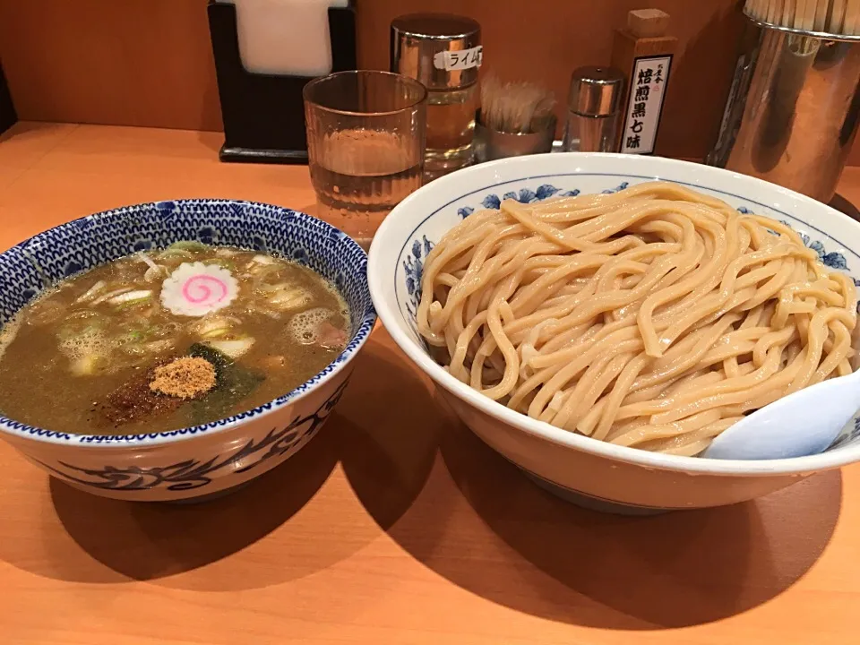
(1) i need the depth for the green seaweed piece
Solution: 42.5 centimetres
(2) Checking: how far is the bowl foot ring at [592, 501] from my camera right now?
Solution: 41.5 centimetres
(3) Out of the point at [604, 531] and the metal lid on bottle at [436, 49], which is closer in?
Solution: The point at [604, 531]
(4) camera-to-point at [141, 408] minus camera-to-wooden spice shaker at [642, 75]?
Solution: -22.0 centimetres
